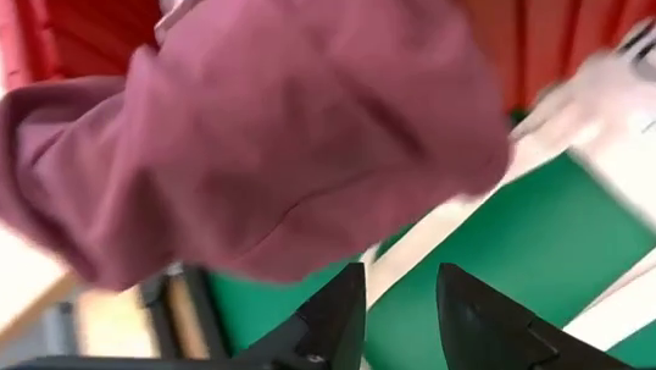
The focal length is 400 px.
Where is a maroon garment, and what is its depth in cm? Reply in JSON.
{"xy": [251, 123], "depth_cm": 11.3}
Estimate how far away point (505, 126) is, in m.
0.116
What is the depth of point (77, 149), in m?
0.127
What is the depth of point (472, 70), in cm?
10.8
